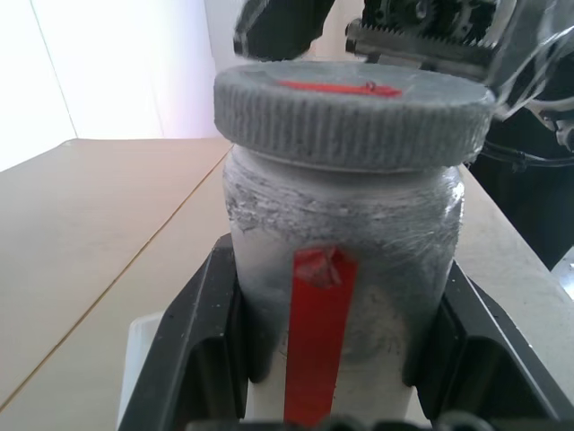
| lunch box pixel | not in frame |
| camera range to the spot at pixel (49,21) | 0.77 m |
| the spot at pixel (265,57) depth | 0.11 m |
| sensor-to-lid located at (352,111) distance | 0.05 m |
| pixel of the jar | (341,270) |
